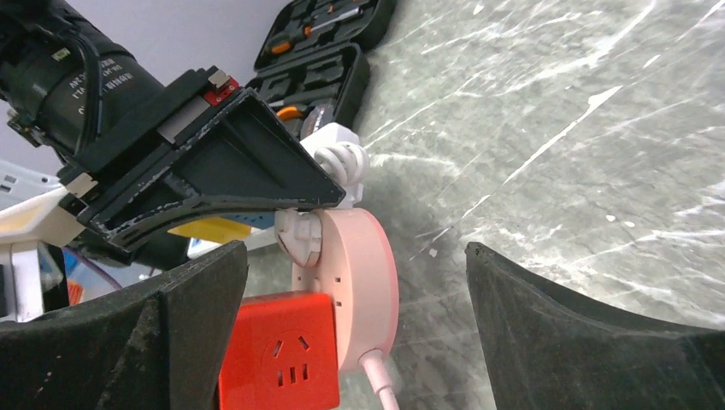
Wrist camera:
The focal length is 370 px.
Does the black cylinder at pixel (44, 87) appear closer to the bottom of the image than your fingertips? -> no
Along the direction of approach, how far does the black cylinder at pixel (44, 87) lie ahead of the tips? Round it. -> 7 cm
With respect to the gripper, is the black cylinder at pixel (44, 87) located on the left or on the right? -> left
